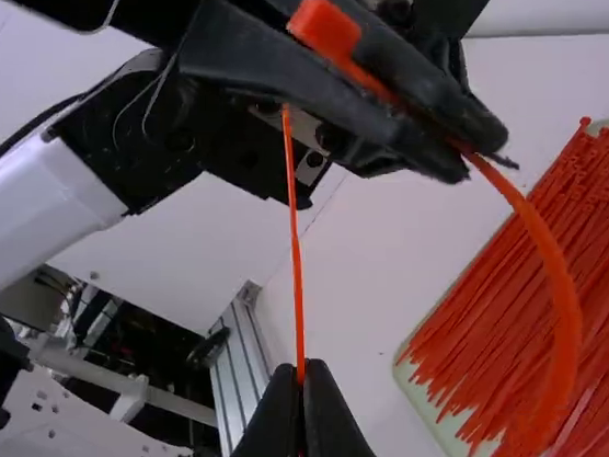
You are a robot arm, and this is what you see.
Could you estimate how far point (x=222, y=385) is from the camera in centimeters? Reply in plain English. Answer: Roughly 75.2 cm.
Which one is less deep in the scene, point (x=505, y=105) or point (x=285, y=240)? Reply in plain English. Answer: The nearer one is point (x=505, y=105).
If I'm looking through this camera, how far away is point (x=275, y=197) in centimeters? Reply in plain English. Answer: Point (x=275, y=197) sits about 15.4 cm away.
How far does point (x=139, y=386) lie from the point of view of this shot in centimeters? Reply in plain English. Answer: It's about 111.9 cm away.
